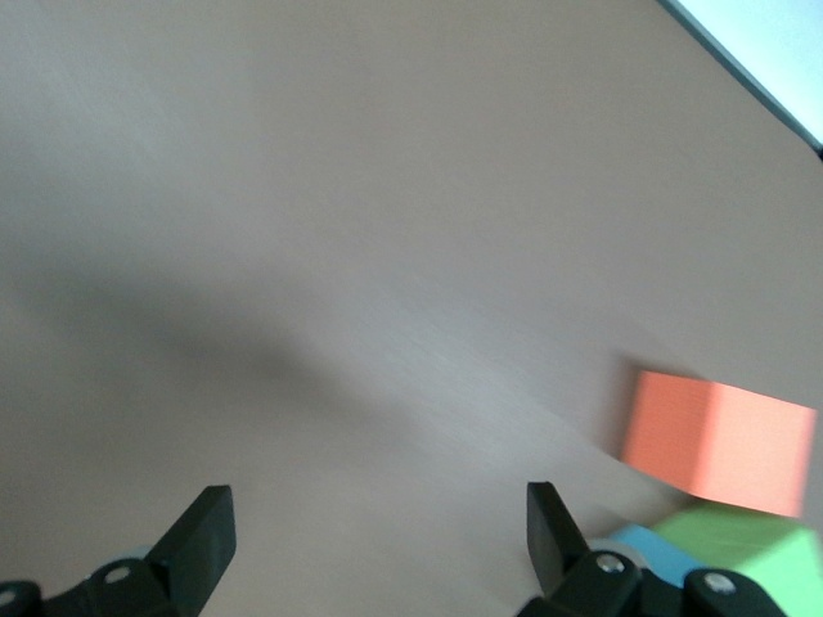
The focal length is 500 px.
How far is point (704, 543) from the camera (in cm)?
27.9
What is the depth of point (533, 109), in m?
0.303
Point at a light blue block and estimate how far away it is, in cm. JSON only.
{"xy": [666, 559], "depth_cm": 26.6}
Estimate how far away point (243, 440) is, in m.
0.267
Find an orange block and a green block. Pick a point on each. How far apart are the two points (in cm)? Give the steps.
Orange block: at (727, 444), depth ≈ 25.6 cm
Green block: at (761, 545), depth ≈ 25.9 cm
Difference in the image plane ≈ 5.8 cm
Depth difference = 25.9 − 25.6 = 0.3 cm
Distance = √(difference in the image plane² + depth difference²) = √(5.8² + 0.3²) = 5.8 cm
